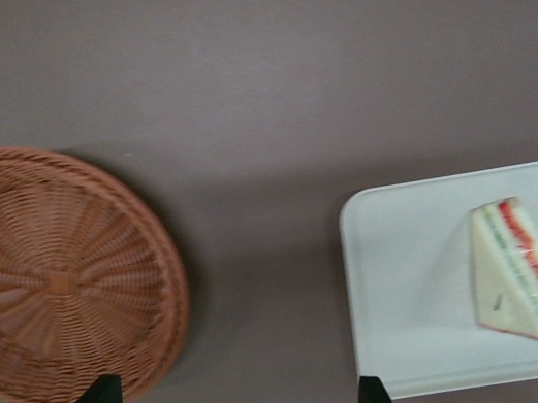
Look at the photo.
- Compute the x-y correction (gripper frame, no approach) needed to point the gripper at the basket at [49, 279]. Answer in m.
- It's 0.237 metres left and 0.025 metres down.
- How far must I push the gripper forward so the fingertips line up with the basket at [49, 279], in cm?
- Something like 28.3 centimetres.
